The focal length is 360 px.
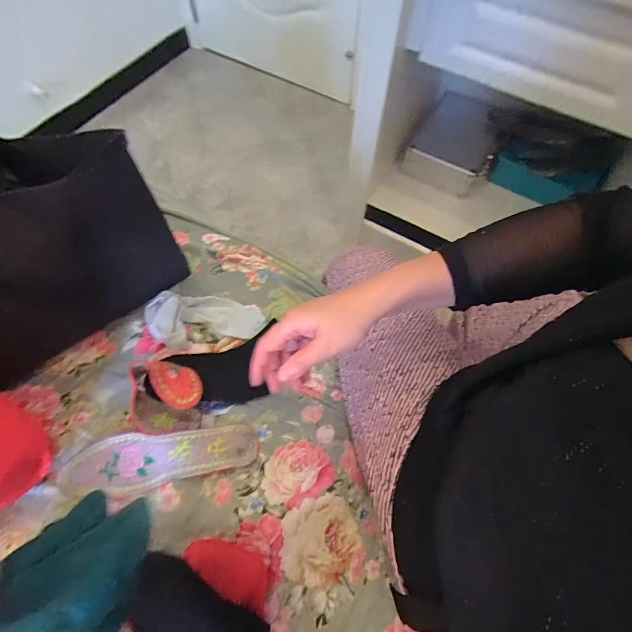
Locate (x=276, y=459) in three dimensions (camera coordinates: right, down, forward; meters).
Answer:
(-0.051, 0.188, 0.474)

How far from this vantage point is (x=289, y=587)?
412 mm

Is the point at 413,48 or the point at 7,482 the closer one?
the point at 7,482

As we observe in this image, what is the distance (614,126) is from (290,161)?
974 mm

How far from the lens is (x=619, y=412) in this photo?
0.806 feet

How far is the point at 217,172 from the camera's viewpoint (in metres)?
1.291

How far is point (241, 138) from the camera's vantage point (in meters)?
1.510

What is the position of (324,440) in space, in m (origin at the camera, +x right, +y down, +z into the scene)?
(0.012, 0.173, 0.503)

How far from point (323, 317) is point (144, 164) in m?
1.392

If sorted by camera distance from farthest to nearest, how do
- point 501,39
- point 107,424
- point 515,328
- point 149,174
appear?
point 149,174
point 501,39
point 515,328
point 107,424

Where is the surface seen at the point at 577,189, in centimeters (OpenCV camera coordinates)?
(77.2, -37.4, 106.9)

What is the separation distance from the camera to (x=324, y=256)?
1173 mm

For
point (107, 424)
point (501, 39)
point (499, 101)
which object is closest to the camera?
point (107, 424)

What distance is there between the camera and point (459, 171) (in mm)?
1085

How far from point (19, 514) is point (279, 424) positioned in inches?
12.74

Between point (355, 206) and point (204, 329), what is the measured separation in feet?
2.752

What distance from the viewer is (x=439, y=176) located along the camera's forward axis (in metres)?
1.109

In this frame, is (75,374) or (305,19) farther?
(305,19)

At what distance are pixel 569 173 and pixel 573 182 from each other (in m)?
0.031

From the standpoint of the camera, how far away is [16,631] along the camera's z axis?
199 millimetres

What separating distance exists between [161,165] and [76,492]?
1299mm

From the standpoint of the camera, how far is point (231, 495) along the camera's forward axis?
1.464 ft
